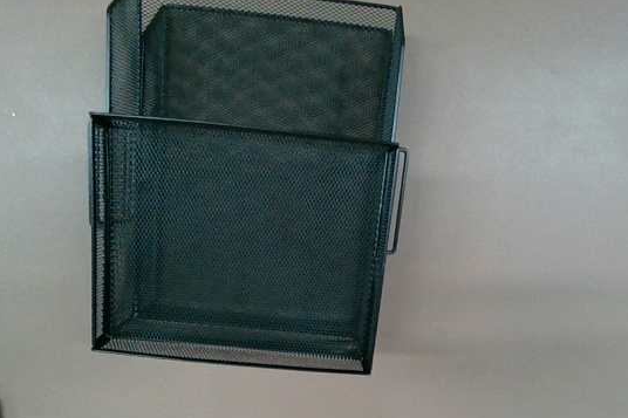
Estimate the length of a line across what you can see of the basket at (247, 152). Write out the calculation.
Physical size ≈ 26.1 cm
Opposite edges: (91, 165), (403, 190)
Size in pixels = √((403 − 91)² + (190 − 165)²) = 313 px
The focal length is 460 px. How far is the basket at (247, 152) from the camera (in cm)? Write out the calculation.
Distance from the camera = focal length × physical size / size in pixels = 460 × 26.1 / 313 = 38.4 cm
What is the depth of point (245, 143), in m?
0.377
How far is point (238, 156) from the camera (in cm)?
39.1
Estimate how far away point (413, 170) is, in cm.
51.1
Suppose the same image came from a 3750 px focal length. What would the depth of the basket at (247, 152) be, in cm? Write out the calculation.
Distance from the camera = focal length × physical size / size in pixels = 3750 × 26.1 / 313 = 312.7 cm
